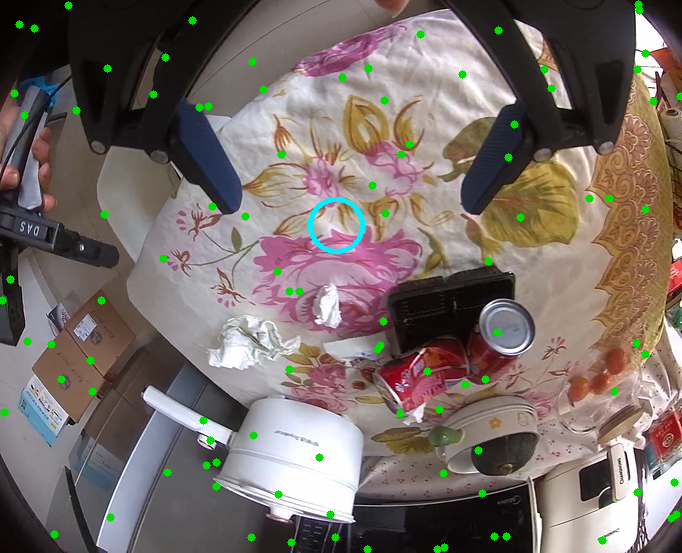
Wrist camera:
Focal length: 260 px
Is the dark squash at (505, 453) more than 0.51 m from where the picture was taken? no
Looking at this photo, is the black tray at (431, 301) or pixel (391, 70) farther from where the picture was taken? black tray at (431, 301)
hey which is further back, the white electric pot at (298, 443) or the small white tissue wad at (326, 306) white electric pot
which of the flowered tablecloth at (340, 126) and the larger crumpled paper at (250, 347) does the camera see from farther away larger crumpled paper
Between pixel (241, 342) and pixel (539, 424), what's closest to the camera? pixel (241, 342)
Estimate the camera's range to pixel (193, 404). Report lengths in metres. 0.463
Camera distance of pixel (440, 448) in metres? 0.329
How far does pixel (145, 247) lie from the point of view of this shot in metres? 0.265
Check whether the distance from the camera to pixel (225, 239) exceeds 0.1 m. yes
